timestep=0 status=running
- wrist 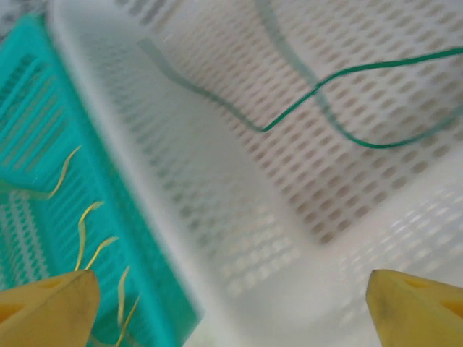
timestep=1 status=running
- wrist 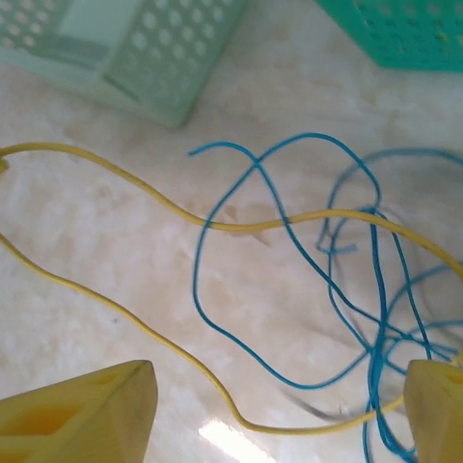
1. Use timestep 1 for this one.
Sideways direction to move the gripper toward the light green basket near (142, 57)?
Left
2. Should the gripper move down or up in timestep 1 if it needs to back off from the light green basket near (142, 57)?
Down
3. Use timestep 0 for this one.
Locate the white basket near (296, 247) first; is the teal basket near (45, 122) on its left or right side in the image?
Left
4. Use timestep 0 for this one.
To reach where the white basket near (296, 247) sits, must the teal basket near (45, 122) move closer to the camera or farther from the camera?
Closer
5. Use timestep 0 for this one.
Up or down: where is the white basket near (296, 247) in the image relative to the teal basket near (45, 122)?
Down
